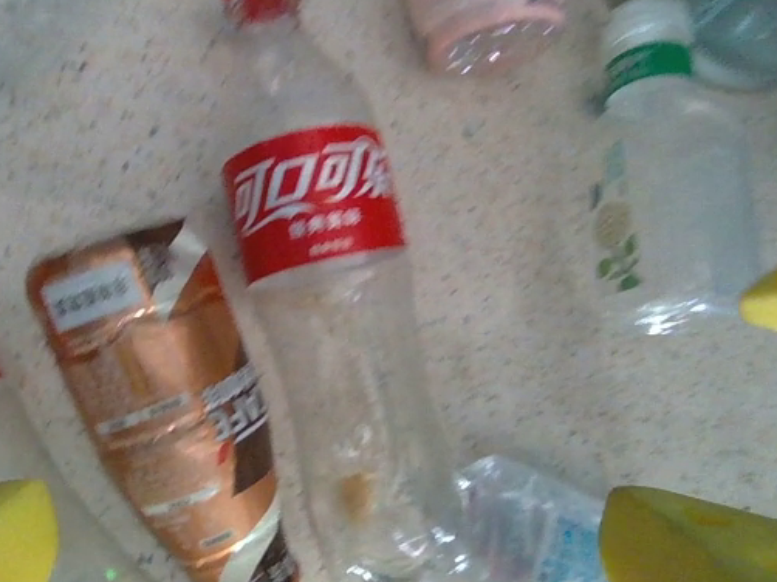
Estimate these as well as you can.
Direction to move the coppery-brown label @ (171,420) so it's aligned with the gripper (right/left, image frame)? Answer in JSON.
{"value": "right"}
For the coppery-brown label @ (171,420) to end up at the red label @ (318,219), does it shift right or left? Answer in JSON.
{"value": "right"}
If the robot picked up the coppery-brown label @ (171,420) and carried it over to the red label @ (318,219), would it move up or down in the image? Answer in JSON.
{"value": "up"}
